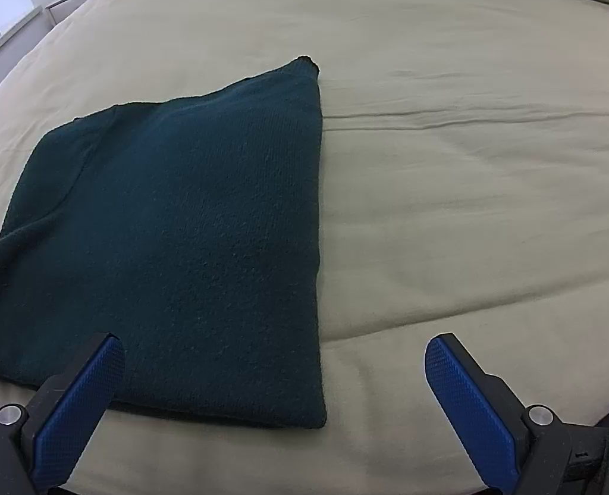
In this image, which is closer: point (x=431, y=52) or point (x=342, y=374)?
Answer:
Point (x=342, y=374)
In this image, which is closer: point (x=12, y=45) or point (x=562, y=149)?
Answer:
Point (x=562, y=149)
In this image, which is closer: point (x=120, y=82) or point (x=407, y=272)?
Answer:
Point (x=407, y=272)
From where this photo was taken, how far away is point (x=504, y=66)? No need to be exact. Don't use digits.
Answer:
Thirty-two centimetres
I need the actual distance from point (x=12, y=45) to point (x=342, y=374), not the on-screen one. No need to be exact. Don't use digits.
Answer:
One hundred ninety-two centimetres
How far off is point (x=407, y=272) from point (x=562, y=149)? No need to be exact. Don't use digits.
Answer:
Nineteen centimetres
